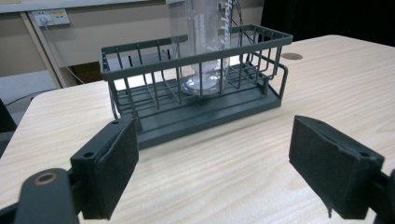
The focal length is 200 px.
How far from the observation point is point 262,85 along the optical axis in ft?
1.01

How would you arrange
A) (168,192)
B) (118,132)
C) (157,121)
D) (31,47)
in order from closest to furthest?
(118,132) → (168,192) → (157,121) → (31,47)

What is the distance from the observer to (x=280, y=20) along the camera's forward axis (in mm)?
1442

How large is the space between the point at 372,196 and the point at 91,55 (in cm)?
161.0

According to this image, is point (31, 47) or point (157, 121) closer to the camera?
point (157, 121)

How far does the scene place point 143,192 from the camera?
0.20m

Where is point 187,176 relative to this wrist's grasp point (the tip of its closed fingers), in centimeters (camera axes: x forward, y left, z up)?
(10.1, 2.0, -6.0)

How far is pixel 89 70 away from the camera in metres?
1.72

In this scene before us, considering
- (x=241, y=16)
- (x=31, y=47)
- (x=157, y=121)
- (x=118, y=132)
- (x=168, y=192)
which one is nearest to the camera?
(x=118, y=132)

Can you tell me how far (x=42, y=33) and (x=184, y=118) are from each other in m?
1.41

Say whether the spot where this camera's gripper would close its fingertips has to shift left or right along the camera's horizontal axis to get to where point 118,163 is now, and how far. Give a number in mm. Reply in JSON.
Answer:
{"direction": "left", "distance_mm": 40}

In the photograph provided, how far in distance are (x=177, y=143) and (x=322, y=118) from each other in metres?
0.21

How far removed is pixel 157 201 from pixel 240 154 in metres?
0.10

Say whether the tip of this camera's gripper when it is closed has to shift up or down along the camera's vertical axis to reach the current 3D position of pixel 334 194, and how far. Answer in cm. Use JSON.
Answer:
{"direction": "down", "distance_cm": 2.2}

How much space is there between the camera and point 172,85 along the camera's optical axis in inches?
11.95

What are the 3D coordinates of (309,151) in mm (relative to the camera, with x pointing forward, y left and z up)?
(84, -47, -16)

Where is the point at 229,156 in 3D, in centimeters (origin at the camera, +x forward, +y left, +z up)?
(23.4, -3.7, -5.1)

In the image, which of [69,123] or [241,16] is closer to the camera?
[69,123]

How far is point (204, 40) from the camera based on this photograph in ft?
0.71

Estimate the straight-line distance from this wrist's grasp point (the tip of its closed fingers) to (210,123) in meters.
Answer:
0.16

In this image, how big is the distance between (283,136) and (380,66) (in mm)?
343

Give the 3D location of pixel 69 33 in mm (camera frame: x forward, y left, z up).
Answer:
(1274, 814, 496)

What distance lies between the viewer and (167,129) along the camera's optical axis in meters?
0.26

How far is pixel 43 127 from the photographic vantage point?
0.30 metres

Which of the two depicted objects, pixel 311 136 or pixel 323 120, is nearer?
pixel 311 136

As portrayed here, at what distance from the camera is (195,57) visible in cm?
21.5

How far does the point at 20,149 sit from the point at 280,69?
466mm
